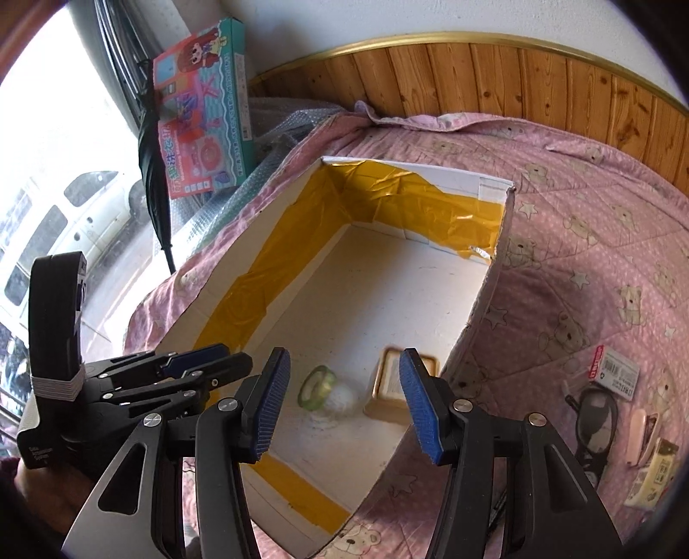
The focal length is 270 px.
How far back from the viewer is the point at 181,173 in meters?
0.605

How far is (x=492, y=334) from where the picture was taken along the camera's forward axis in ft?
0.769

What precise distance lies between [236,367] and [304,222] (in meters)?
0.203

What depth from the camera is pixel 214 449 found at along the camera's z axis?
0.055m

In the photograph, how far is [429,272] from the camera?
301 mm

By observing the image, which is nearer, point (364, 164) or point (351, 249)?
point (364, 164)

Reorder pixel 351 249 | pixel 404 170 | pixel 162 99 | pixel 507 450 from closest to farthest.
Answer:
pixel 507 450 → pixel 404 170 → pixel 351 249 → pixel 162 99

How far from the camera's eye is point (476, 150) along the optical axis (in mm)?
390

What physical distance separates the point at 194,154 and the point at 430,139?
1.926 feet

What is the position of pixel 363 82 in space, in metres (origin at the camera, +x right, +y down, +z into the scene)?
(0.052, -0.489, 0.500)

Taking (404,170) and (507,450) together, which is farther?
(404,170)

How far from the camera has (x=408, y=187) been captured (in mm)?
260

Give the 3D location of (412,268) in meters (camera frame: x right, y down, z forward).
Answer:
(0.086, -0.019, 0.311)

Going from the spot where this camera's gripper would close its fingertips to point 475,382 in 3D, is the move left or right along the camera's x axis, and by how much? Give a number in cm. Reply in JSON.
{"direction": "right", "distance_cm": 12.5}

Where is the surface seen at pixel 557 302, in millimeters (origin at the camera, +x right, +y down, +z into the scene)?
(236, 20, 219)

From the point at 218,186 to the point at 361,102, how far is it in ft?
1.388

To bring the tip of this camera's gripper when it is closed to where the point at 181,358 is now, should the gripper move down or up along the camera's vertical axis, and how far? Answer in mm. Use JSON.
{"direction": "down", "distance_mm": 19}

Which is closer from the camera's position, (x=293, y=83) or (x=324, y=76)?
(x=324, y=76)

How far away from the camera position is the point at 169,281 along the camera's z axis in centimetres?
43.0

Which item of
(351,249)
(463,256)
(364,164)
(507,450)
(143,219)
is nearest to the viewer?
(507,450)

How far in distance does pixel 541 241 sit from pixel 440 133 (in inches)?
13.02

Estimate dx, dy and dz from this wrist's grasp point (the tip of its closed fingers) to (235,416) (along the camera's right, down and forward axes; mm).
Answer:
(-35, 5, -57)

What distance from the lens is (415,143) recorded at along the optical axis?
46.0 cm

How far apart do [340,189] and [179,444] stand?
1.059ft

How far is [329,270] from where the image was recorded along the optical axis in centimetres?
35.3

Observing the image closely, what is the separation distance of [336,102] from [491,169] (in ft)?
1.529

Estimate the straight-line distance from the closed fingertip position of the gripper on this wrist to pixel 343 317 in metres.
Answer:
0.175
